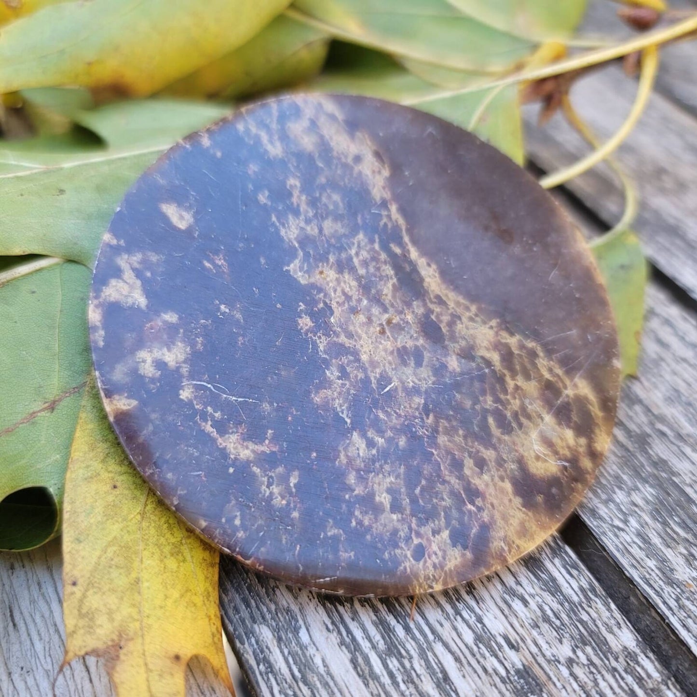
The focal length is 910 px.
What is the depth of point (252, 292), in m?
0.146
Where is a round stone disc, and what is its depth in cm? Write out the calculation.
Location: (352, 346)
Edge pixels: (118, 212), (587, 484)
Span in pixels = √((587 − 118)² + (484 − 212)²) = 542 px
True span ≈ 8.8 cm
Depth = focal length × true span / span in pixels = 910 × 8.8 / 542 = 14.8 cm
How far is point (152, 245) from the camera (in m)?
0.143
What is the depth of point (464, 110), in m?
0.188
